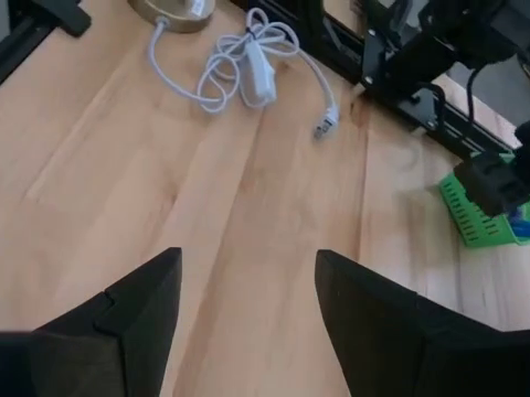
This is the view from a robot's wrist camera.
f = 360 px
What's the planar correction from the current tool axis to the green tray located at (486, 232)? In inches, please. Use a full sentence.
To line the gripper up with the green tray located at (486, 232) in its own frame, it should move 11.4 inches right and 4.7 inches down.
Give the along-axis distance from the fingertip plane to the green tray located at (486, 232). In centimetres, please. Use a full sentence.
The fingertips would draw even with the green tray located at (486, 232) after a forward move of 27.1 centimetres.
